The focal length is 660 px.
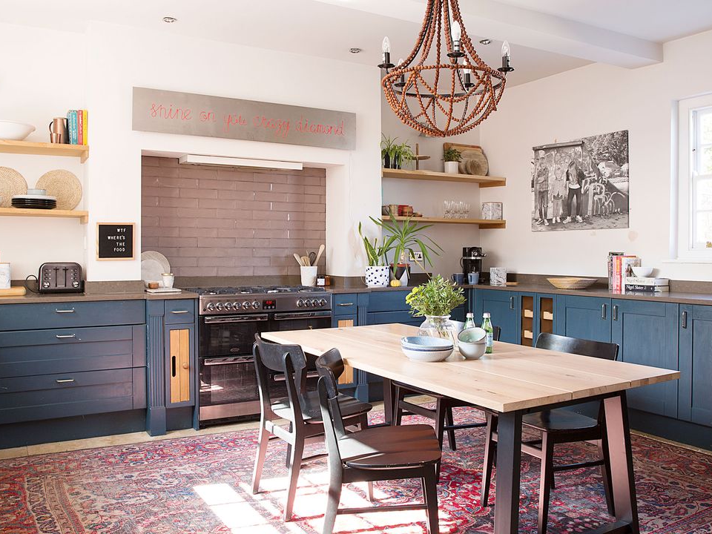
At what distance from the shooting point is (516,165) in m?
6.44

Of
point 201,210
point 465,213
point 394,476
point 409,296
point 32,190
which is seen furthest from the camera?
point 465,213

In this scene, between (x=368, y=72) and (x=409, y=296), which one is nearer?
(x=409, y=296)

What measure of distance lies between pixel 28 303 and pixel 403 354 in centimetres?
262

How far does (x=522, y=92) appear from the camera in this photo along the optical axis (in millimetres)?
6374

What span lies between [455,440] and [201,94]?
3128 millimetres

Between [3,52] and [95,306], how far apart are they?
1.98 metres

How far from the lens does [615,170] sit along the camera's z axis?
5531mm

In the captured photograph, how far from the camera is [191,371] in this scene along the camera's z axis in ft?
15.5

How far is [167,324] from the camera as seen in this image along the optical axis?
4.63 metres

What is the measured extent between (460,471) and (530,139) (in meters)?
3.64

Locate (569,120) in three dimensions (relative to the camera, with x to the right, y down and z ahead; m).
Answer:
(1.92, -1.32, 5.92)

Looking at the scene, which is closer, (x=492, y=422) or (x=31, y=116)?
(x=492, y=422)

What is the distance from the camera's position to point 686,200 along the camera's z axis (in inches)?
200

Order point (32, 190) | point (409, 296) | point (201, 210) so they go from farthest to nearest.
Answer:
point (201, 210) > point (32, 190) > point (409, 296)

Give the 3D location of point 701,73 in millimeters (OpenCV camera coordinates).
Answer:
(2582, -1450, 4903)

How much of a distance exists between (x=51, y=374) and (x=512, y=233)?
14.1 ft

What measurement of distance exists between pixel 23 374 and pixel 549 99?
193 inches

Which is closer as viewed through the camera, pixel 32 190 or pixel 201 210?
pixel 32 190

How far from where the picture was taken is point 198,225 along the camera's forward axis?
17.8 ft

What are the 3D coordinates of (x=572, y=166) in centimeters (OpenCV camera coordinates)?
(194, -90, 588)

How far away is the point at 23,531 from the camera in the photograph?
9.76 feet

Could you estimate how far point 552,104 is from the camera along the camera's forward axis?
6.07m
